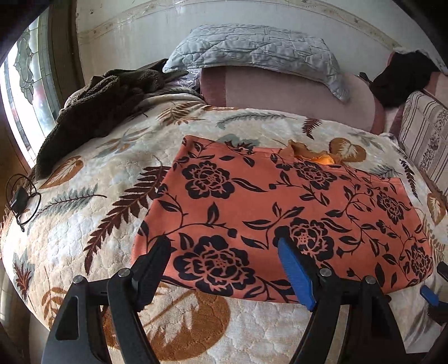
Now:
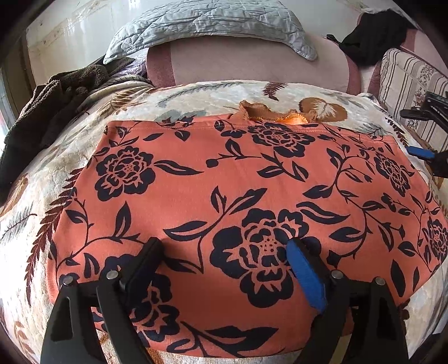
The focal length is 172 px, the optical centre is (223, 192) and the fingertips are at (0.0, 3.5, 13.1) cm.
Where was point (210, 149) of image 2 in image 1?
[270, 176]
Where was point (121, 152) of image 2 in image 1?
[201, 164]
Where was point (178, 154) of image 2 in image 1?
[248, 176]
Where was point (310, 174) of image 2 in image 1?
[330, 202]
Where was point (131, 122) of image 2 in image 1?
[206, 140]
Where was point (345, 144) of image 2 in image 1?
[357, 184]
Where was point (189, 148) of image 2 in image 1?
[255, 173]
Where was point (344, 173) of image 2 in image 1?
[352, 204]
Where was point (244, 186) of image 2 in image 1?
[292, 204]
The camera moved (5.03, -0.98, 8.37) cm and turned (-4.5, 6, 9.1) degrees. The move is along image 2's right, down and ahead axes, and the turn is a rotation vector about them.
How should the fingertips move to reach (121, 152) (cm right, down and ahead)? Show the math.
Same point in image 1: (201, 164)
Lens distortion: too large to triangulate
Estimated depth ≈ 17.0 cm
Right of the camera ≈ -11.8 cm
Down from the camera ≈ -4.6 cm
Offset = (right, down, depth) - fingertips = (-11.8, -4.6, 17.0) - (0.0, 3.5, 13.1) = (-11.8, -8.1, 3.9) cm
Between the fingers? no
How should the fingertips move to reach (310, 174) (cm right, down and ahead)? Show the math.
Same point in image 1: (330, 202)
Lens distortion: too large to triangulate
Estimated depth ≈ 14.4 cm
Right of the camera ≈ 8.1 cm
Down from the camera ≈ -1.7 cm
Offset = (right, down, depth) - fingertips = (8.1, -1.7, 14.4) - (0.0, 3.5, 13.1) = (8.1, -5.2, 1.3) cm
Between the fingers? no
